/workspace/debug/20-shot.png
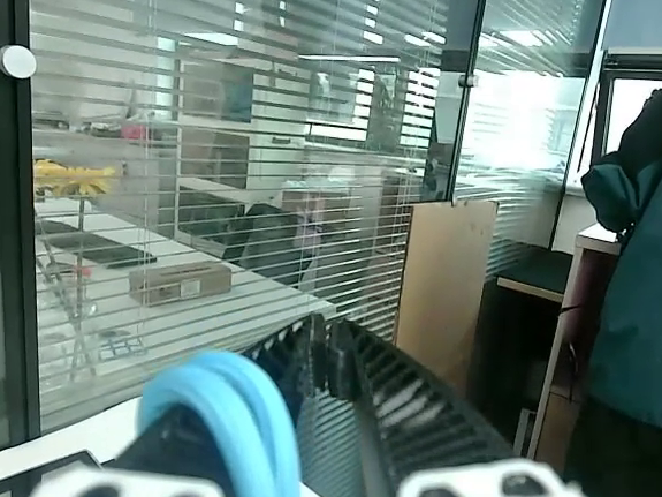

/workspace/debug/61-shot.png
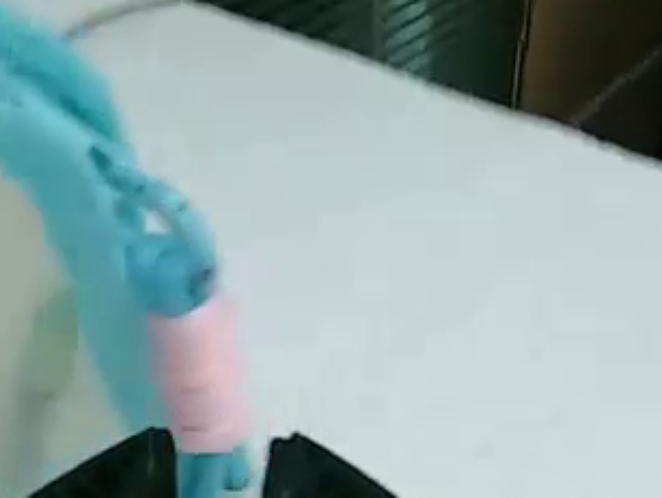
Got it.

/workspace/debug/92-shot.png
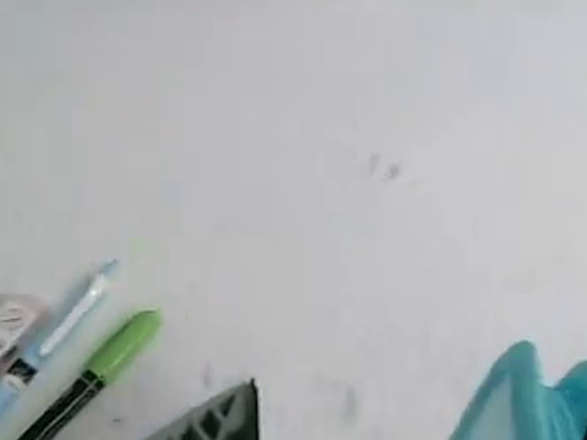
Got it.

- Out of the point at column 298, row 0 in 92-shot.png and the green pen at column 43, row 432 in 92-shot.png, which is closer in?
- The green pen at column 43, row 432 in 92-shot.png.
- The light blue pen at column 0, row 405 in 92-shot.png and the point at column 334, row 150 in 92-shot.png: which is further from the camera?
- The point at column 334, row 150 in 92-shot.png.
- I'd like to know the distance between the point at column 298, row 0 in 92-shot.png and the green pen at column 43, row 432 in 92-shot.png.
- About 297 mm.
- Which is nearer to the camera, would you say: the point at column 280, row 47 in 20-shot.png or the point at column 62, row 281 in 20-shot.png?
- The point at column 62, row 281 in 20-shot.png.
